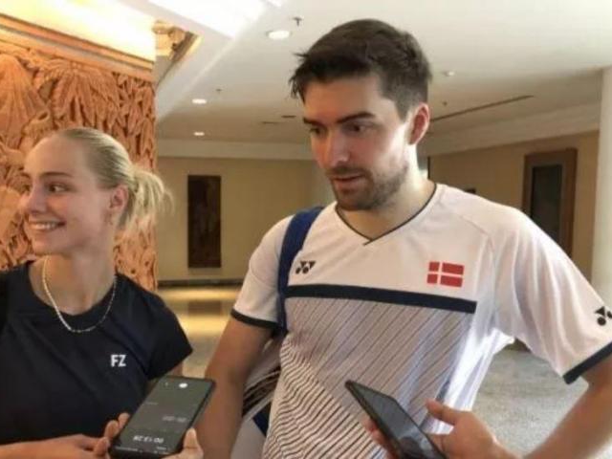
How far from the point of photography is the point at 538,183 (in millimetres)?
9950

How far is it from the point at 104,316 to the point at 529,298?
90 centimetres

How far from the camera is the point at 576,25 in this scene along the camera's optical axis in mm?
5166

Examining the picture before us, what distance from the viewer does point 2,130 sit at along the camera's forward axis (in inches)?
136

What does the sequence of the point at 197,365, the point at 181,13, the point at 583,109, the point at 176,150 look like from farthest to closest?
the point at 176,150
the point at 583,109
the point at 197,365
the point at 181,13

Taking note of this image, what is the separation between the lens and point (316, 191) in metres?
14.2

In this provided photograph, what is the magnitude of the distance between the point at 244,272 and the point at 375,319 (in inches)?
514

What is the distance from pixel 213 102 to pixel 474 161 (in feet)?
16.8

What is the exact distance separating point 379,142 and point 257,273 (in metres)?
0.43

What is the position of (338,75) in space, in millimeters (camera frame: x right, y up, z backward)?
(63, 293, -1254)

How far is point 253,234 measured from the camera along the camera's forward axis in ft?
47.1

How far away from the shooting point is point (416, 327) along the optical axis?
1264mm

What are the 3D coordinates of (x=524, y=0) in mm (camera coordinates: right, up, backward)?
(1500, 1573, -4560)

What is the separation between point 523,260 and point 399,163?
0.97 ft

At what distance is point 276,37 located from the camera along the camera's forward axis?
5379mm

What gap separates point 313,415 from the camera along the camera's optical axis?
135 cm

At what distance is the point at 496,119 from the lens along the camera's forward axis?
1025 cm

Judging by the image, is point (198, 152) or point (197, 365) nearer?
point (197, 365)

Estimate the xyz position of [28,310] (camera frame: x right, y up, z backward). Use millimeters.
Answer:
(-582, -169, -1372)

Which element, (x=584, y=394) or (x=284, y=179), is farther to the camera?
(x=284, y=179)

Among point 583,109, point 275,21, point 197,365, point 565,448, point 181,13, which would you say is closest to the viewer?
point 565,448

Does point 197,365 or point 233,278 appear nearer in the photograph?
point 197,365

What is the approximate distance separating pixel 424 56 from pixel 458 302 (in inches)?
19.8
